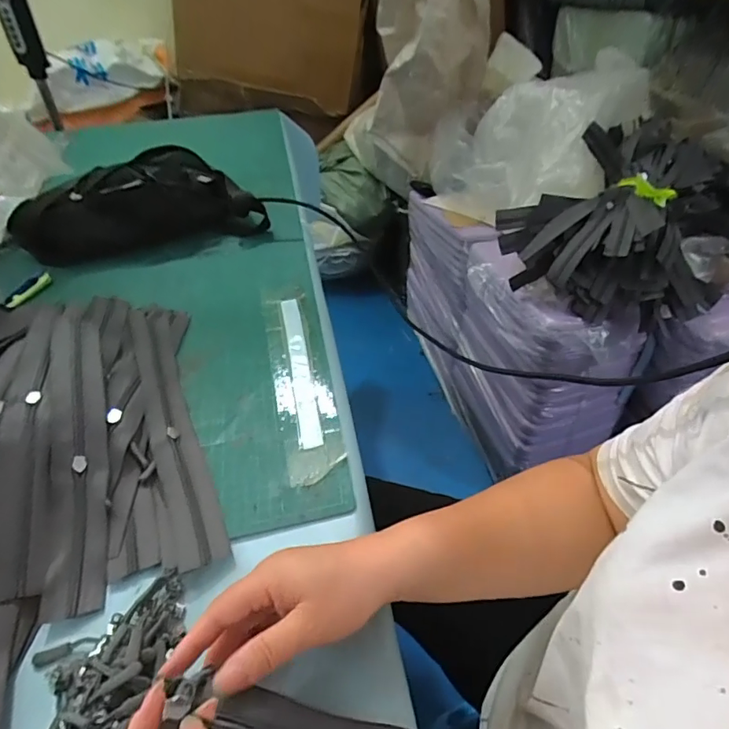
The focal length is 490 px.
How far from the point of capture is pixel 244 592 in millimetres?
303

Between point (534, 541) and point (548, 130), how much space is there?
0.85 metres

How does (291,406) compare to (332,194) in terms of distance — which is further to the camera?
(332,194)

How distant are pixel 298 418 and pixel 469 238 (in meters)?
0.85

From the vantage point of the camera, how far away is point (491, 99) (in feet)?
4.73

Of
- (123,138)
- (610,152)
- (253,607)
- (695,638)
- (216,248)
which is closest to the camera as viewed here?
(695,638)

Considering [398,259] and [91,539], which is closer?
[91,539]

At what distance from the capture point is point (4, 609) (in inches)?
14.09

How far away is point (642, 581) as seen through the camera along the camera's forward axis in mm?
236

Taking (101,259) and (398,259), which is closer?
(101,259)

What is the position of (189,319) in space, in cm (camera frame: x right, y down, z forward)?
(-20.4, -5.3, 58.7)

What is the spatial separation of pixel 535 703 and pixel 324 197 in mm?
1479

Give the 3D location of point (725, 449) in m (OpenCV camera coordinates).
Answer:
(0.185, 0.043, 0.238)

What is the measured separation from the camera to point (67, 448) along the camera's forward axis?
41.5cm

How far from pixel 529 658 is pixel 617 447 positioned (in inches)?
8.03

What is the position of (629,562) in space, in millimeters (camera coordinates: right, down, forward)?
(139, 103, 246)

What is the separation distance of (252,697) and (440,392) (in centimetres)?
119.7

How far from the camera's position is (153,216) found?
664mm

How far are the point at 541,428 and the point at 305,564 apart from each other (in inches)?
32.38

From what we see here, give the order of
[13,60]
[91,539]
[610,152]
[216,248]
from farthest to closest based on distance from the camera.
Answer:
[13,60], [610,152], [216,248], [91,539]

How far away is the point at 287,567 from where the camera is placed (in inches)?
12.14

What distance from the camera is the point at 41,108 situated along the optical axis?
1433mm

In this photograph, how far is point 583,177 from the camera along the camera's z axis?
0.91m
